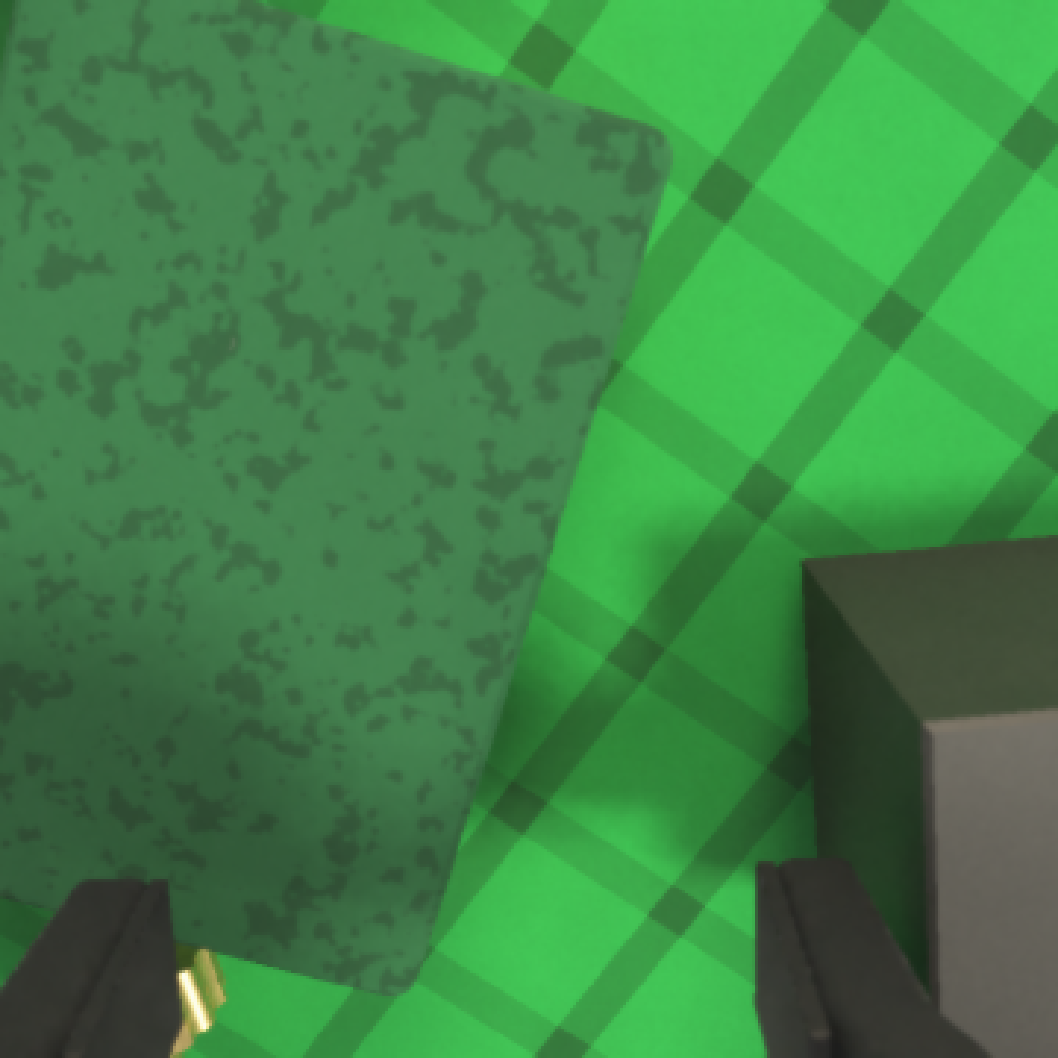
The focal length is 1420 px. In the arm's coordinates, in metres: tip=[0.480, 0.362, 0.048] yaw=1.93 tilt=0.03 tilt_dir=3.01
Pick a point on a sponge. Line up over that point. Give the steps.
Sponge: pixel (245, 471)
Going straight down, the gripper lands at: (475, 776)
Gap right in the picture ≈ -0.022 m
Gap up in the picture ≈ 0.051 m
Picture right, in the arm's axes = (cos(yaw), sin(yaw)) = (cos(1.93), sin(1.93)) = (-0.352, 0.936)
Picture up, in the arm's axes = (-sin(yaw), cos(yaw)) = (-0.936, -0.352)
Move = gap right · picture right + gap up · picture up = -0.022 · (-0.352, 0.936) + 0.051 · (-0.936, -0.352) = (-0.040, -0.039) m
New position = tip + move = (0.480, 0.362) + (-0.040, -0.039) = (0.440, 0.323) m
Length of the move = √((-0.040)² + (-0.039)²) = 0.056 m
Lined up before moving (within 0.02 m)? 0.056 ≥ 0.02, so no
